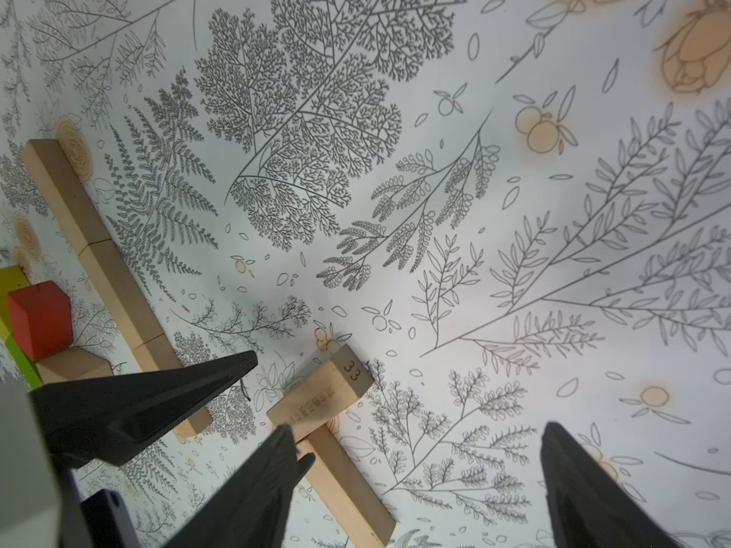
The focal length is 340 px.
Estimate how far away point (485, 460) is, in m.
0.17
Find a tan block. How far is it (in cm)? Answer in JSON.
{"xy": [84, 230], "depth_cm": 23.8}
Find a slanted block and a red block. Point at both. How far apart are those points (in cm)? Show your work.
Slanted block: pixel (74, 363), depth ~ 30.9 cm
Red block: pixel (37, 303), depth ~ 29.6 cm
Offset in the image plane ~ 5.7 cm
Depth offset = 30.9 - 29.6 = 1.3 cm
Total distance = sqrt(offset in the image plane**2 + depth offset**2) = sqrt(5.7**2 + 1.3**2) = 5.8 cm
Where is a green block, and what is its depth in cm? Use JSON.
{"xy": [27, 367], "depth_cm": 32.2}
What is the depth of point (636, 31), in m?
0.10
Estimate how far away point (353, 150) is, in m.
0.15
